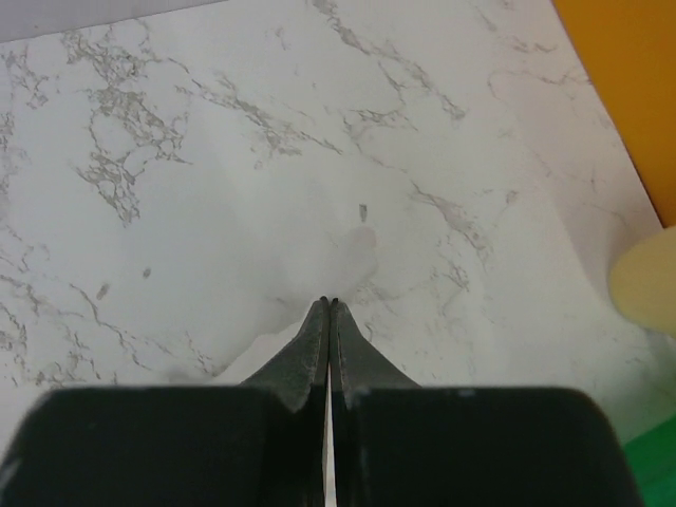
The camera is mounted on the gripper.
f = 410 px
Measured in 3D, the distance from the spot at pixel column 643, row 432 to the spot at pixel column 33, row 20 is 49.0cm.
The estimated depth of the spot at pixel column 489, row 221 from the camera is 29.3cm.
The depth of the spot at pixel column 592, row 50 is 32.3cm.
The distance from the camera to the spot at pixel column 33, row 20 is 26.1cm.
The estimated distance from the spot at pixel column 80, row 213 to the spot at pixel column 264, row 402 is 26.3cm.
